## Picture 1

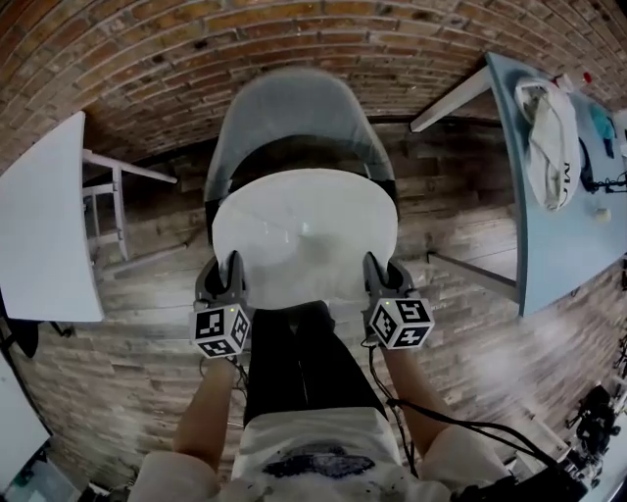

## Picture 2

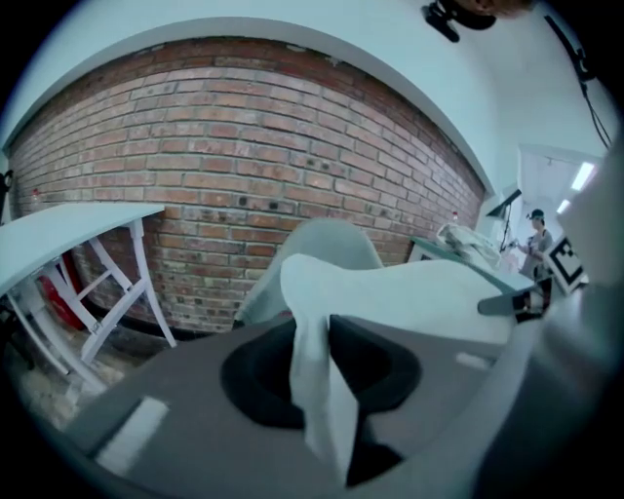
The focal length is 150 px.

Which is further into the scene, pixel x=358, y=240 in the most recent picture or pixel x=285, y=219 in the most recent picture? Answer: Pixel x=285, y=219 in the most recent picture, it's more distant.
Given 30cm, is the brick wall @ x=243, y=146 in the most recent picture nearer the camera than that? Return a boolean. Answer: false
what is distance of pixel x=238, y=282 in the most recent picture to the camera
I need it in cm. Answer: Close to 58.2cm.
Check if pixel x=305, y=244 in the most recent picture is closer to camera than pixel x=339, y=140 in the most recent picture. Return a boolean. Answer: true
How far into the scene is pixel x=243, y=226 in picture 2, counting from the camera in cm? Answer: Somewhere near 51.1cm.
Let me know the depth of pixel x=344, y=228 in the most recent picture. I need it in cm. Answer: Its depth is about 45.2cm.
